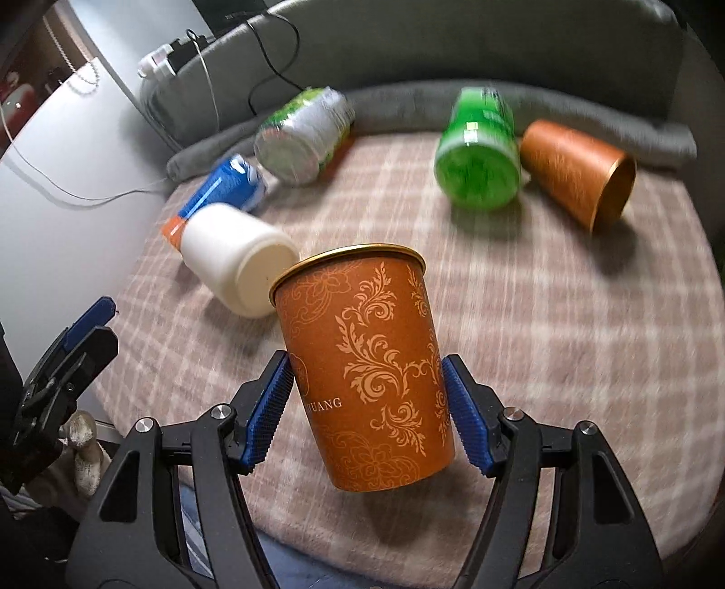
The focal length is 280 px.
Input: An arrow drawn on the photo from the green bottle at (476, 156) to the orange patterned cup at (353, 309) points which way horizontally, left or right?
(A) left (B) right
Output: A
Input: Which of the orange patterned cup at (353, 309) or the green bottle at (476, 156) could be slid left, as the camera sees it, without getting any closer to the other?
(A) the green bottle (B) the orange patterned cup
Output: B
Input: Were both items moved onto the same ray from the camera without changing their distances, which would be the occluded one, the orange patterned cup at (353, 309) or the green bottle at (476, 156)?
(A) the green bottle (B) the orange patterned cup
Output: A
Input: In a depth visualization where nearer surfaces are drawn brighter, which would appear darker, the white cup at (238, 254) or the orange patterned cup at (353, 309)?
(A) the white cup (B) the orange patterned cup
Output: A
